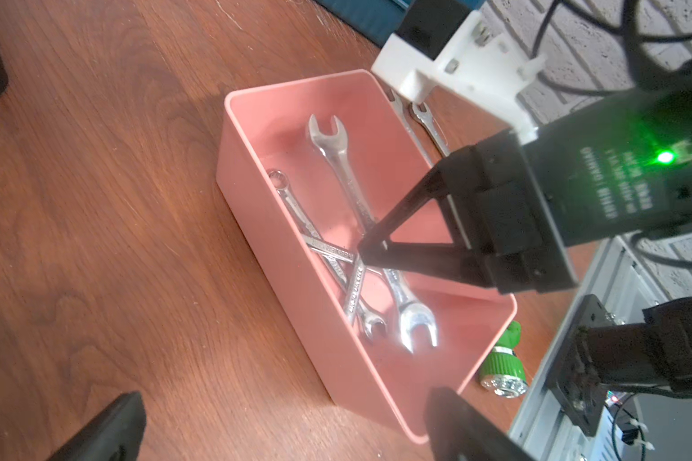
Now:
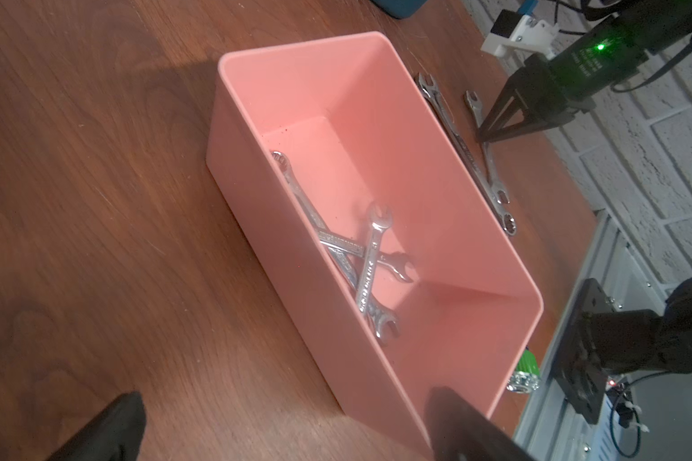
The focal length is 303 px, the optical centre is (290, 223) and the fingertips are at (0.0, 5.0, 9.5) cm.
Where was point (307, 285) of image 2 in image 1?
[299, 286]
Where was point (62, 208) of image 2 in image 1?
[97, 215]
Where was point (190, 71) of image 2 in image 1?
[205, 103]
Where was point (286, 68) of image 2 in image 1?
[282, 101]
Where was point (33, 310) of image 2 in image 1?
[72, 295]
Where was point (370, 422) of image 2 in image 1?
[358, 413]
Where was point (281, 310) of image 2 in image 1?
[278, 307]
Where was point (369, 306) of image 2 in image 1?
[358, 307]
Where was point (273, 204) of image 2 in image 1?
[270, 216]
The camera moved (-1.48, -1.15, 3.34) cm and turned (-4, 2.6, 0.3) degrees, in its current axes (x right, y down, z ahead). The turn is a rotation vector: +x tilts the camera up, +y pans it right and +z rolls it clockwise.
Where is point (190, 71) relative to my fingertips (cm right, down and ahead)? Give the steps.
Same point in image 1: (205, 103)
Lens distortion: small
Without the rotation = (205, 103) rotated by (4, -2.6, -0.3) degrees = (186, 76)
Parallax in y = 76 − 71 = 5 px, too small to triangulate
Depth by eye ≈ 24.8 cm
Right of the camera ≈ -8.1 cm
Down from the camera ≈ -11.7 cm
From the fingertips = (right, down, depth) − fingertips = (-8.1, -11.7, 24.8) − (0.0, 5.0, 9.5) = (-8.1, -16.7, 15.3) cm
If I closed now, would that point be between the fingertips? no
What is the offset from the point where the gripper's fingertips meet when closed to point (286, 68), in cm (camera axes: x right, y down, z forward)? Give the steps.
Same point in image 1: (282, 101)
Lens distortion: small
Without the rotation = (282, 101) rotated by (4, -2.6, -0.3) degrees = (267, 75)
Parallax in x = 267 − 286 = -19 px
Pixels from centre = 267 − 290 = -23 px
Depth = (focal length × move right − pixels from centre × move ahead) ÷ parallax = (303 × (-1.48) − (-23) × 3.34) ÷ (-19) = (-448.44 − (-76.82)) ÷ (-19) = -371.62 ÷ (-19) = 19.6 cm
Right of the camera ≈ -0.2 cm
Down from the camera ≈ -9.4 cm
From the fingertips = (right, down, depth) − fingertips = (-0.2, -9.4, 19.6) − (0.0, 5.0, 9.5) = (-0.2, -14.4, 10.1) cm
If I closed now, would that point be between the fingertips? no
